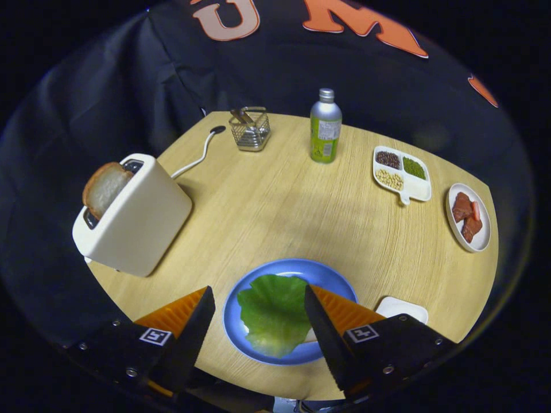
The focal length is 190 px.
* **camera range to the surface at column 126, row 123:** 0.612 m
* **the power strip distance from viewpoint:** not in frame
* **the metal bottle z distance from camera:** 0.327 m
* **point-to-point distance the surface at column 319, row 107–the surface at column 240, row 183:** 0.256 m
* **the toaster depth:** 0.237 m
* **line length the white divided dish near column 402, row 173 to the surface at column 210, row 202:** 0.454 m
